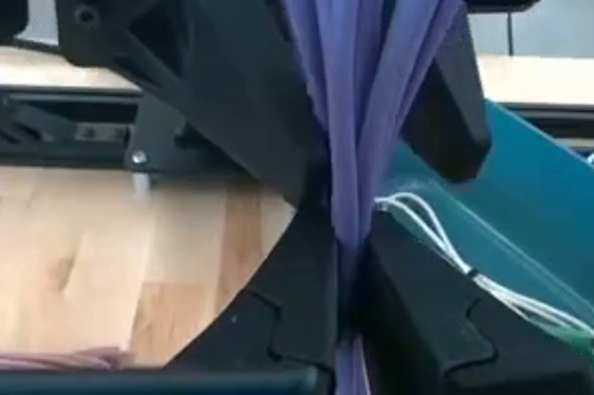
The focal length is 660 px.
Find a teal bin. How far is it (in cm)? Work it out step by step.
Location: (552, 229)
Edges: (507, 285), (590, 167)
Apparent size = √((590 − 507)² + (285 − 167)²) = 144 px
Actual size ≈ 8.6 cm
Distance from the camera = focal length × actual size / apparent size = 660 × 8.6 / 144 = 39.4 cm
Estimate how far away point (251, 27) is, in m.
0.116
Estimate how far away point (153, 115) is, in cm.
47.2
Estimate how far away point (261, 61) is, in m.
0.113
